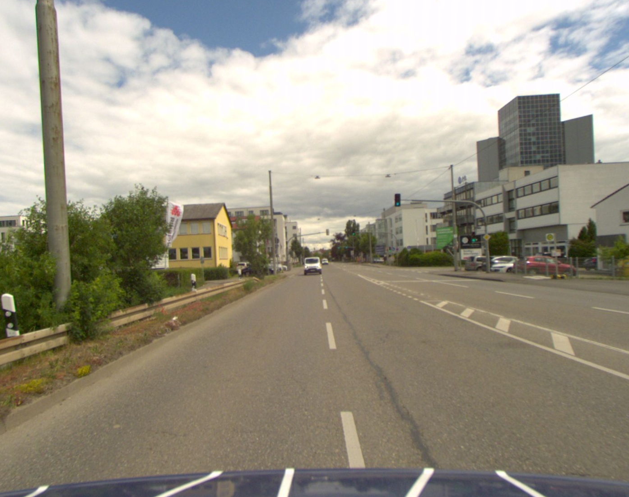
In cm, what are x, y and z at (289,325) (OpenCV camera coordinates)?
(-69, 200, 1051)

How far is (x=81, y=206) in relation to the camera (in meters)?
7.46

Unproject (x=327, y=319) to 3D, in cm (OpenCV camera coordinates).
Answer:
(31, 198, 1142)

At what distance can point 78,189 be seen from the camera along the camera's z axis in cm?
730

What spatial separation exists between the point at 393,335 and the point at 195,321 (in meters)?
5.01

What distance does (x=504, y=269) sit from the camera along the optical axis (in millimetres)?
32276

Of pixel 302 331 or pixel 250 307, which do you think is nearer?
pixel 302 331

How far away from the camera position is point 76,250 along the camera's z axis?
21.7 ft

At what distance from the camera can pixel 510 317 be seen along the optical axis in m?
10.8

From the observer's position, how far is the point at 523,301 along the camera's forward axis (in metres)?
14.9

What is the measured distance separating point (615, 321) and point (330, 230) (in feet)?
190

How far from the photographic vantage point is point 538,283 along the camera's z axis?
2222 centimetres

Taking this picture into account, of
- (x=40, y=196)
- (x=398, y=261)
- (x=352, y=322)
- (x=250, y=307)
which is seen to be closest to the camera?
(x=40, y=196)

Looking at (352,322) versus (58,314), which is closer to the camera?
(58,314)

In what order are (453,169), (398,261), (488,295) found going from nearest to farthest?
1. (488,295)
2. (453,169)
3. (398,261)

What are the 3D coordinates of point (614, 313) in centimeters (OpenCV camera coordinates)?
(799, 176, 1149)

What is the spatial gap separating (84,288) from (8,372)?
2.18 metres

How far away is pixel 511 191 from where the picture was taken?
73.8 m

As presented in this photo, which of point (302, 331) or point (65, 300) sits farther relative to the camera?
point (302, 331)

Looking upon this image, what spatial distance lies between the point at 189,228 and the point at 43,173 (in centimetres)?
4922

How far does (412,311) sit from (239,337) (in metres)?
5.73

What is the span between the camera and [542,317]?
1083 cm

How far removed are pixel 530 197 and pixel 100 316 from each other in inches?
2786
